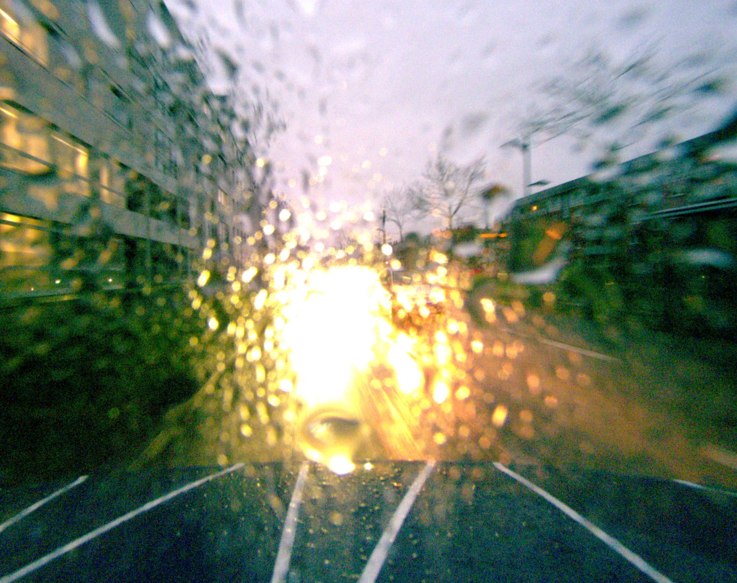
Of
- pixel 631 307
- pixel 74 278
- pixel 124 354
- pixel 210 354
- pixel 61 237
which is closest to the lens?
pixel 124 354

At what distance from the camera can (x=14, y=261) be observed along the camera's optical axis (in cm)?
1019

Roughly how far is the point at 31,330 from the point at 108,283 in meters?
9.79

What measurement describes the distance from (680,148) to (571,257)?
20.5 metres

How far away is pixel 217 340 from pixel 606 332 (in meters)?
8.96

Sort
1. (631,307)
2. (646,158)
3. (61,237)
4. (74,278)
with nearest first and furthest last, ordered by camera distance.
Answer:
1. (631,307)
2. (74,278)
3. (61,237)
4. (646,158)

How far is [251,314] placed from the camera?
480 inches

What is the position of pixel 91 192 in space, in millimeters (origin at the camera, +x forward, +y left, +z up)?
(13937, 11877, 4208)

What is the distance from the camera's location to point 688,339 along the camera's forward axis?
296cm

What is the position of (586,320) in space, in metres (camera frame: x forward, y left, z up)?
(11.48, -5.80, -0.77)

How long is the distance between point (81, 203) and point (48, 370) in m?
12.3

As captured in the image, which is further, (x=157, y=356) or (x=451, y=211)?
(x=451, y=211)

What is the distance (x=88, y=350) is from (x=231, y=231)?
3824cm

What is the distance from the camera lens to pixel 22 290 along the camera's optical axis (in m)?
10.5

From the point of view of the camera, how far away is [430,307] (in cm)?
1242

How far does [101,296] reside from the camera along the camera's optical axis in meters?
14.5

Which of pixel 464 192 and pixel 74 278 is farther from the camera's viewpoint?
pixel 464 192

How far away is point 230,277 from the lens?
134 ft

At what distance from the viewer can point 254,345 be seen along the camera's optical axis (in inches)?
332

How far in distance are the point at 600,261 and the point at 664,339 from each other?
67346 mm

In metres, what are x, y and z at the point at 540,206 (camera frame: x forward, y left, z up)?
(76.66, -31.54, 16.29)

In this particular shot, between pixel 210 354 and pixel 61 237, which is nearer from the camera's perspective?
pixel 210 354

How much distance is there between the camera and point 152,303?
43.5 feet
